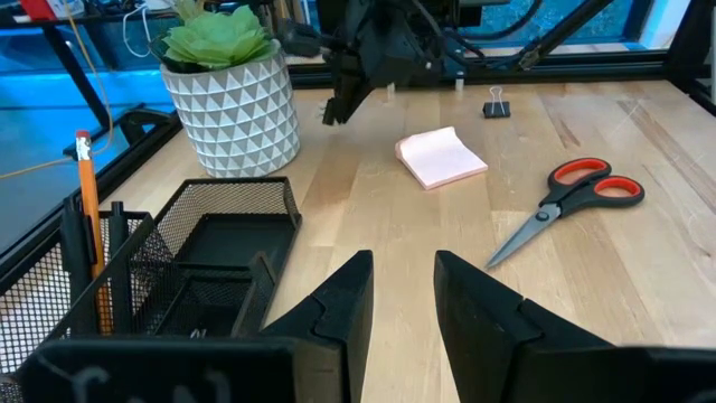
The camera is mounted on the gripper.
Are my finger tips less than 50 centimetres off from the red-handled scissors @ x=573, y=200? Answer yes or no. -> Yes
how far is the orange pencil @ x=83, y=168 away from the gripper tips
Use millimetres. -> About 213 millimetres
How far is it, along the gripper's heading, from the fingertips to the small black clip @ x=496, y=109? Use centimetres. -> About 40.1 centimetres
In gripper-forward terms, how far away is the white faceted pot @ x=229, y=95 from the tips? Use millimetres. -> About 273 millimetres
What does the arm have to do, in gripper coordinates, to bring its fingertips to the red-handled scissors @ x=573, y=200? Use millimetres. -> Right: 182 millimetres, then down: 53 millimetres, then forward: 214 millimetres
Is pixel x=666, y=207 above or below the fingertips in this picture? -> Above
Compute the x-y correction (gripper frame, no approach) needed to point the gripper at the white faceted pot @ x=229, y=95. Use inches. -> Left: 5.5 inches, then up: 1.4 inches
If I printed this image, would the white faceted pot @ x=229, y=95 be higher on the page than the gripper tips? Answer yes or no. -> Yes
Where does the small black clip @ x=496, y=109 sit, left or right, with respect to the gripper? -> Right
